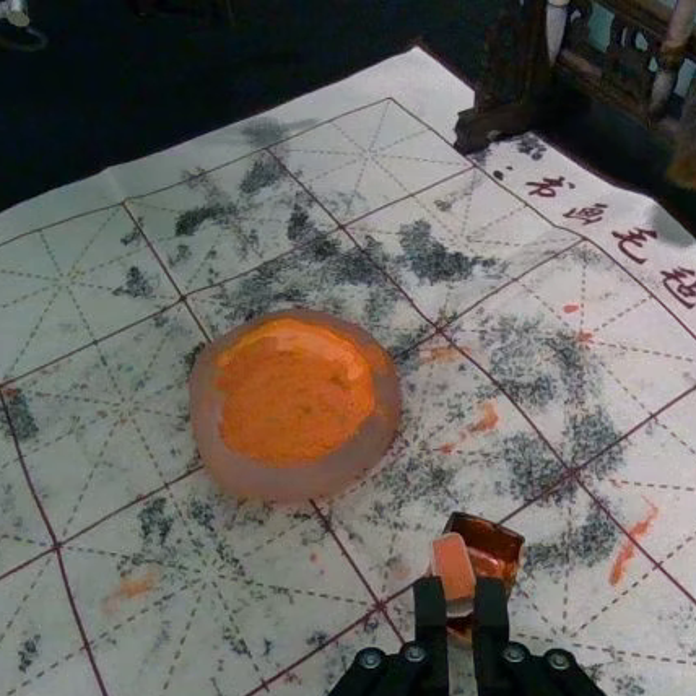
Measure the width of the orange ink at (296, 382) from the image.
6.9 cm
